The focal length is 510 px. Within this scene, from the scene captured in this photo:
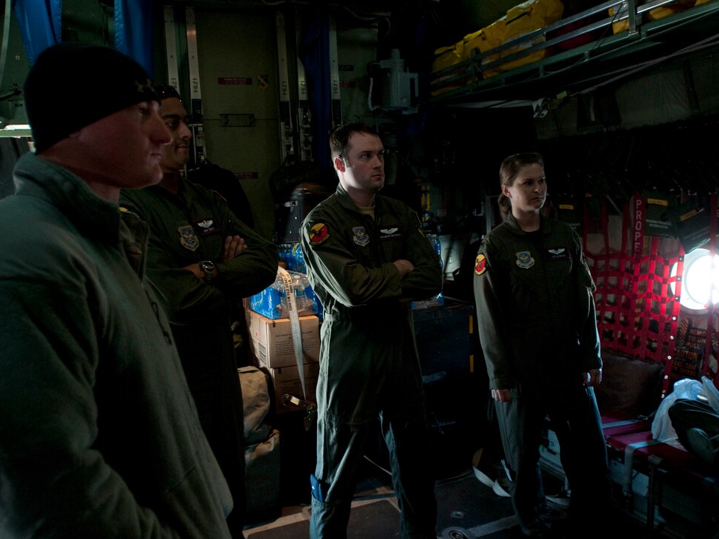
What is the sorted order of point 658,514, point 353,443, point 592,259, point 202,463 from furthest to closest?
point 592,259 > point 658,514 > point 353,443 > point 202,463

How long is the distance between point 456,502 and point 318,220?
2.24m

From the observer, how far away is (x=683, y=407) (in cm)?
303

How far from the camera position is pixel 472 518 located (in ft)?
10.9

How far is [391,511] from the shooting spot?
11.3ft

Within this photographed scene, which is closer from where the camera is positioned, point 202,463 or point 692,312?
point 202,463

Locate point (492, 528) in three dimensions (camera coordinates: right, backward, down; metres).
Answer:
(0.83, -3.22, 1.62)

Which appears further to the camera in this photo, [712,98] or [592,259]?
[592,259]

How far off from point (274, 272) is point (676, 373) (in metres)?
3.07

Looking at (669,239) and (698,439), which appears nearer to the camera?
(698,439)

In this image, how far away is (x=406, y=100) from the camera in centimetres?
498

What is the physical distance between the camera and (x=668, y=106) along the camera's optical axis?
154 inches

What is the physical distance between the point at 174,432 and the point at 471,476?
3417 millimetres

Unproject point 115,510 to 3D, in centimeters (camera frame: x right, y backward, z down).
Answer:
(-37, -76, 36)

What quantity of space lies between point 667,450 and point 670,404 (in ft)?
0.97

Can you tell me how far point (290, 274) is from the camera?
392 cm

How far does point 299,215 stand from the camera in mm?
4400

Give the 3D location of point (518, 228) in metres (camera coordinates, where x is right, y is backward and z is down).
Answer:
(0.95, -3.10, -0.25)

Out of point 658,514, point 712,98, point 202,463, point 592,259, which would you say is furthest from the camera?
point 592,259

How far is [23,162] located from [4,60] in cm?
215

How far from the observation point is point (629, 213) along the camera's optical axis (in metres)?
4.14

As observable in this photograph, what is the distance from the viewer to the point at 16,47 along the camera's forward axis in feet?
14.1

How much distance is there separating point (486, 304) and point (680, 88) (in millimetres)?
2386
